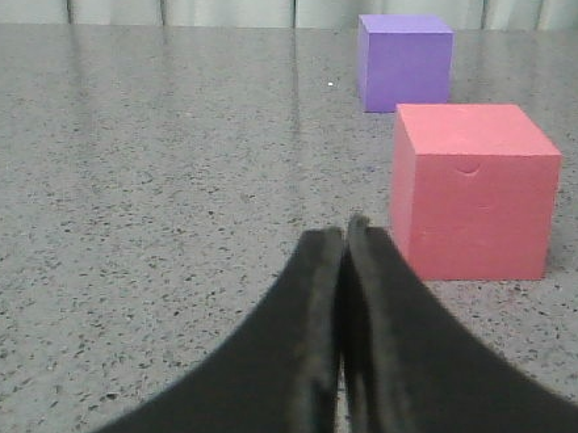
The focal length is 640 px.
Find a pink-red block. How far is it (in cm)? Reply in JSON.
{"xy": [477, 169], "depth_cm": 25.9}
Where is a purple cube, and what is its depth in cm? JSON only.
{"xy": [403, 49], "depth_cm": 45.5}
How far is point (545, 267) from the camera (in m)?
0.290
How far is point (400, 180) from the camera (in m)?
0.299
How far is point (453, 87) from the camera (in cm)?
53.5
